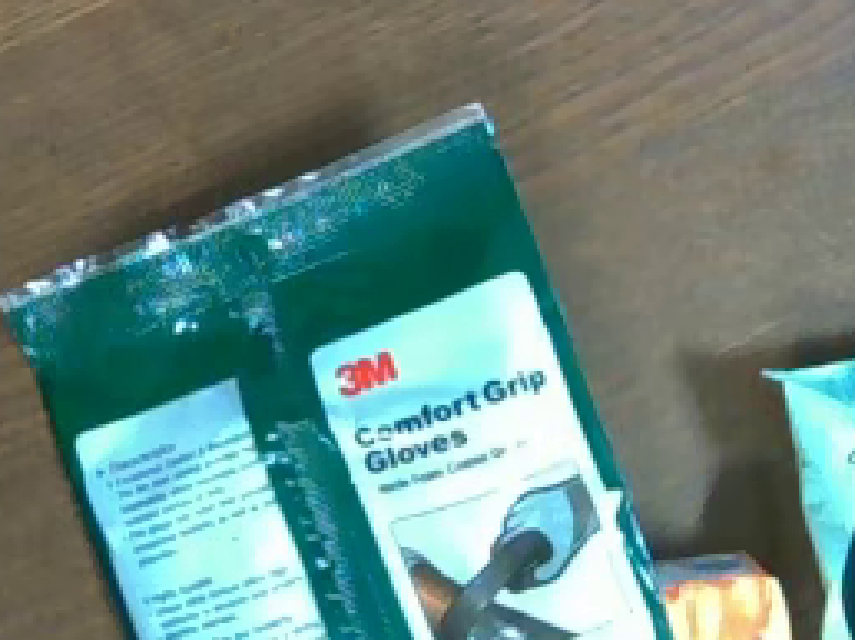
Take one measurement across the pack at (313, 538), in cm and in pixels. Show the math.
Physical size ≈ 13.2 cm
Edge pixels: (124, 610), (602, 429)
Size in pixels = √((602 − 124)² + (610 − 429)²) = 511 px
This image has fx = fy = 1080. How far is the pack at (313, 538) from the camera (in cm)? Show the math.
Depth = focal length × physical size ÷ size in pixels = 1080 × 13.2 ÷ 511 = 27.9 cm
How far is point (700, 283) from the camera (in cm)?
30.6
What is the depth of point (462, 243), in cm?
27.6
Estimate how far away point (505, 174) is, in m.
0.28
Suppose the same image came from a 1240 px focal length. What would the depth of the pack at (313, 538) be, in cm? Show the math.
Depth = focal length × physical size ÷ size in pixels = 1240 × 13.2 ÷ 511 = 32.0 cm
